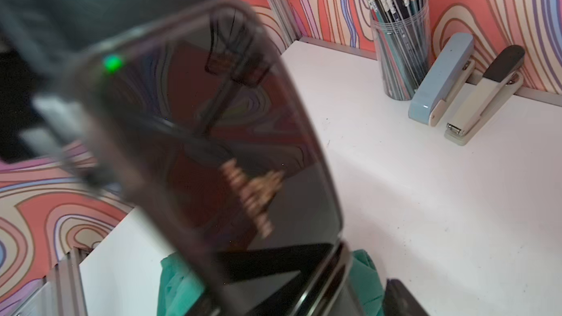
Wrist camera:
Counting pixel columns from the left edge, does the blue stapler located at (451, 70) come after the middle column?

yes

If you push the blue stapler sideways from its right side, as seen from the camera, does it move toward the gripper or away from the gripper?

toward the gripper

